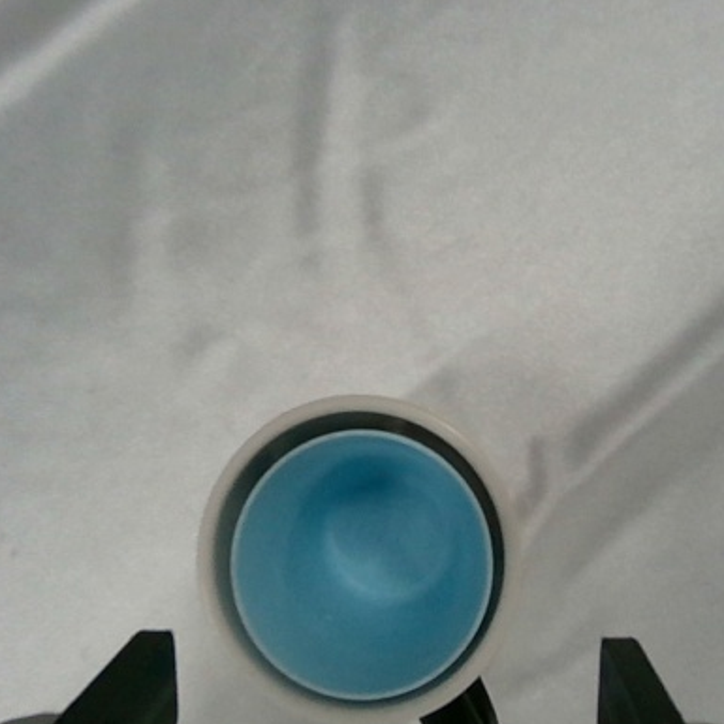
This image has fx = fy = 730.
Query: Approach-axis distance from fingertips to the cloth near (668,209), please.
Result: 147 millimeters
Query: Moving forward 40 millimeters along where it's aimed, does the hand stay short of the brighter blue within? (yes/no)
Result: Yes
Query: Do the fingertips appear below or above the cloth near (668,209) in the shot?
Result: Below
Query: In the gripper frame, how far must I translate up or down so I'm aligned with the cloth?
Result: Up 126 millimeters
